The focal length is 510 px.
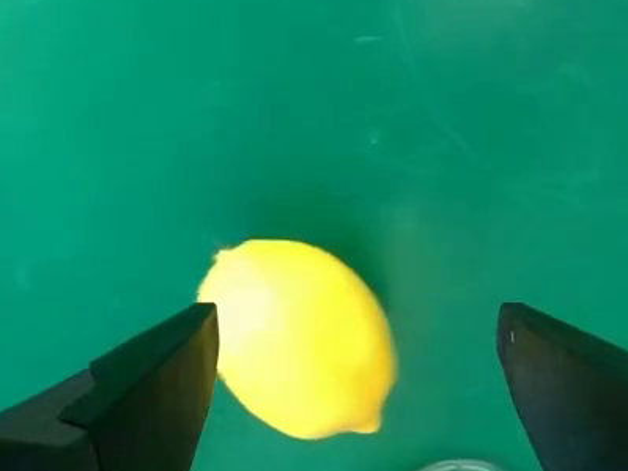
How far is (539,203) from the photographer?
164 millimetres

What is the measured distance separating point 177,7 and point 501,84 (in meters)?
0.102

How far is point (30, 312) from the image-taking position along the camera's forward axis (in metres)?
0.197

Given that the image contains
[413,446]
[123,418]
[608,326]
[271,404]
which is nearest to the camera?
[123,418]

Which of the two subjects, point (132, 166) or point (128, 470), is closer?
point (128, 470)

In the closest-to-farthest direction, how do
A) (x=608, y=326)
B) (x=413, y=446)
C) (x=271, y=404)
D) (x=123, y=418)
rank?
(x=123, y=418)
(x=271, y=404)
(x=608, y=326)
(x=413, y=446)

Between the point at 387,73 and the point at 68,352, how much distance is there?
16.0 cm

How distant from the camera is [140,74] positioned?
165 mm

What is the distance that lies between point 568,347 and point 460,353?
0.105 m

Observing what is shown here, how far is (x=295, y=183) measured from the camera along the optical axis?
0.170 metres

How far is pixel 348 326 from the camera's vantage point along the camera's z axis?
14.8 centimetres

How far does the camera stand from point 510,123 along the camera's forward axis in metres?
0.157

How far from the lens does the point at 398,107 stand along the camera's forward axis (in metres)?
0.159

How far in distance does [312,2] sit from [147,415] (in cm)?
12.7

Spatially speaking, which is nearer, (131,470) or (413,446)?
(131,470)

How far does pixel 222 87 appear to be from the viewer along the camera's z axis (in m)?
0.163

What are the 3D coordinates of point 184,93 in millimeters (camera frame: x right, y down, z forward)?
(-42, -46, 165)

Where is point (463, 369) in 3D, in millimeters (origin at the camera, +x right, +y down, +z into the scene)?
(55, 49, 185)

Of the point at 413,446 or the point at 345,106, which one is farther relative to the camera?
the point at 413,446

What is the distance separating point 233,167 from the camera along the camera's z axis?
0.561 feet

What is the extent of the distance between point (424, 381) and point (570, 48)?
122 mm

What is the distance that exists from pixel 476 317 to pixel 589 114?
0.075 meters

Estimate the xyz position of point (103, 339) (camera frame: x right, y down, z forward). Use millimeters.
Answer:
(-82, 40, 197)
